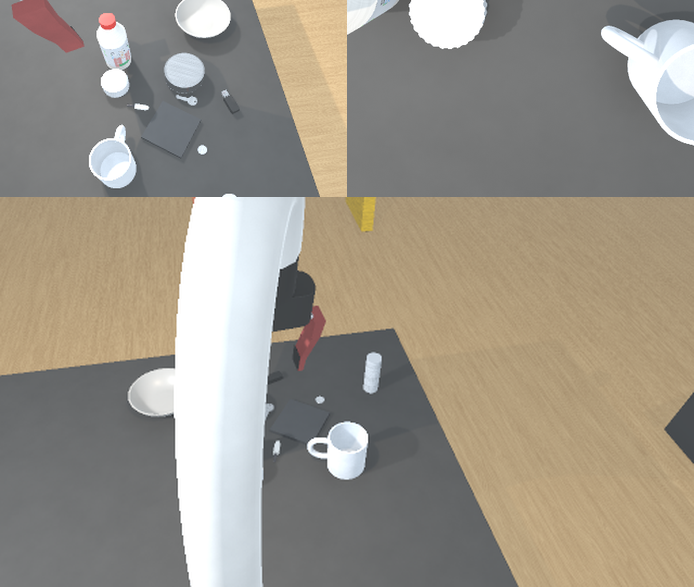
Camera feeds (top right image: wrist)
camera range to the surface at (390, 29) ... 0.405 meters.
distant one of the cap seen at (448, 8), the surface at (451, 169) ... The surface at (451, 169).
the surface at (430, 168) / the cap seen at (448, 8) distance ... 0.145 meters.
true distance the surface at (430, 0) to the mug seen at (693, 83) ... 0.215 meters.
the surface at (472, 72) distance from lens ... 0.416 meters.
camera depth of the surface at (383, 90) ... 0.421 meters.
